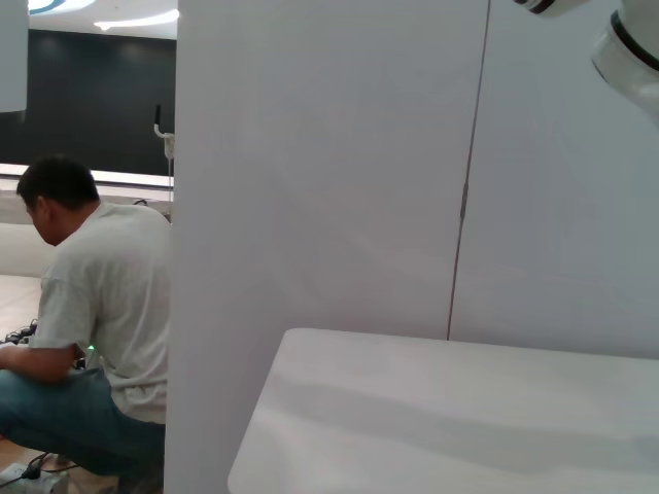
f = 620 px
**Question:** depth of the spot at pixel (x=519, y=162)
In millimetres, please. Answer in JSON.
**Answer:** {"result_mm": 767}

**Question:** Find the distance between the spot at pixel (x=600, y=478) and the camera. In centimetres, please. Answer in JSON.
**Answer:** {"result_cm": 46.7}

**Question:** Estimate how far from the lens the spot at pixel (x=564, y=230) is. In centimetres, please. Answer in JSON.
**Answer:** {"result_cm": 77.5}

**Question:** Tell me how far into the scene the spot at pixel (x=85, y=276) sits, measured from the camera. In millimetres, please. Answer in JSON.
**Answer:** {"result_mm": 1361}

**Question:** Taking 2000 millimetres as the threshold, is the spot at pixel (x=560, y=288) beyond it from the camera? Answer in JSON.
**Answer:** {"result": false}

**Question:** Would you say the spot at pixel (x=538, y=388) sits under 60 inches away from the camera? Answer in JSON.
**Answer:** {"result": true}

